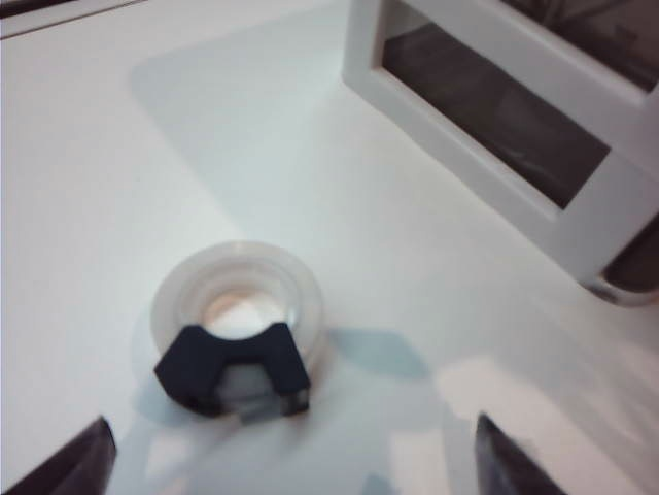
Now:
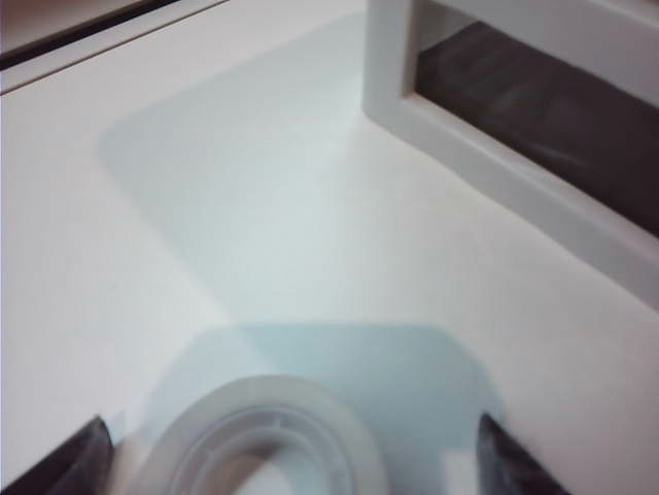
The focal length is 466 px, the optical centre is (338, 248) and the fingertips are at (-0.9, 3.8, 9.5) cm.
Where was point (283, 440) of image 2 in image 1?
[257, 283]
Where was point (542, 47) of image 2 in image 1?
[474, 48]
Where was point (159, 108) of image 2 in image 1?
[172, 57]
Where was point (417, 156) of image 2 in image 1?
[380, 117]
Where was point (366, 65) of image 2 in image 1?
[346, 41]
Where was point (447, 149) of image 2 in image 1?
[402, 113]
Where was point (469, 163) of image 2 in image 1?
[416, 126]
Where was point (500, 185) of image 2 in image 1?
[438, 144]
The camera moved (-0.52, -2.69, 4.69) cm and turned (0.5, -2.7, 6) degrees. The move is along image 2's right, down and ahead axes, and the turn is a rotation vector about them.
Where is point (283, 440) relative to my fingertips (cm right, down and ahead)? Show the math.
In image 1: (257, 283)
Lens distortion: small
Corrected for the turn = (257, 283) rotated by (-0.5, 2.7, -6) degrees = (284, 294)
Shift in y = 294 - 440 = -146 px
Pixels from centre = 294 - 248 = 46 px
Depth = (focal length * move down - pixels from centre * move ahead) / shift = (466 * (-2.69) - 46 * 4.69) / (-146) = (-1253.54 - 215.74) / (-146) = -1469.28 / (-146) = 10.1 cm
Right of the camera = (x - centre x) * depth / focal length = (283 - 338) * 10.1 / 466 = -1.2 cm
Down from the camera = (y - centre y) * depth / focal length = (440 - 248) * 10.1 / 466 = 4.2 cm
From the fingertips = (right, down, depth) - fingertips = (-1.2, 4.2, 10.1) - (-0.9, 3.8, 9.5) = (-0.3, 0.4, 0.6) cm
Would the fingertips close on that exact spot? yes
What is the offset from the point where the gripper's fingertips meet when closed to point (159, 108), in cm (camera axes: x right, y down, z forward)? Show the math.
In image 1: (172, 57)
Lens distortion: small
Corrected for the turn = (172, 57) rotated by (-0.5, 2.7, -6) degrees = (178, 82)
Shift in y = 82 - 108 = -26 px
Pixels from centre = 82 - 248 = -166 px
Depth = (focal length * move down - pixels from centre * move ahead) / shift = (466 * (-2.69) - (-166) * 4.69) / (-26) = (-1253.54 - (-778.54)) / (-26) = -475 / (-26) = 18.3 cm
Right of the camera = (x - centre x) * depth / focal length = (159 - 338) * 18.3 / 466 = -7.0 cm
Down from the camera = (y - centre y) * depth / focal length = (108 - 248) * 18.3 / 466 = -5.5 cm
From the fingertips = (right, down, depth) - fingertips = (-7.0, -5.5, 18.3) - (-0.9, 3.8, 9.5) = (-6.1, -9.3, 8.8) cm
Would the fingertips close on that exact spot? no
